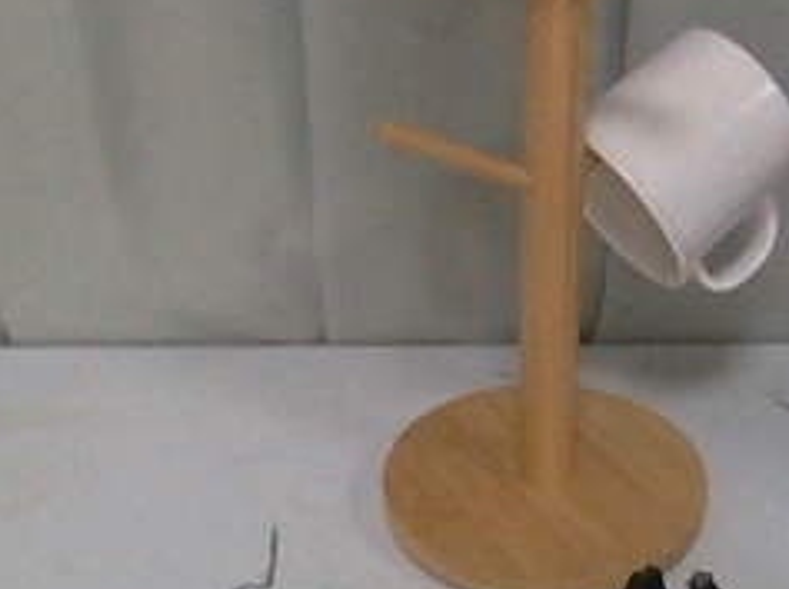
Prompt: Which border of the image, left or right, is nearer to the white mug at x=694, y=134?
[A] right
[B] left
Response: A

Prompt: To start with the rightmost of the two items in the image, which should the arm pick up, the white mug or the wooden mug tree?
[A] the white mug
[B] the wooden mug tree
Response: A

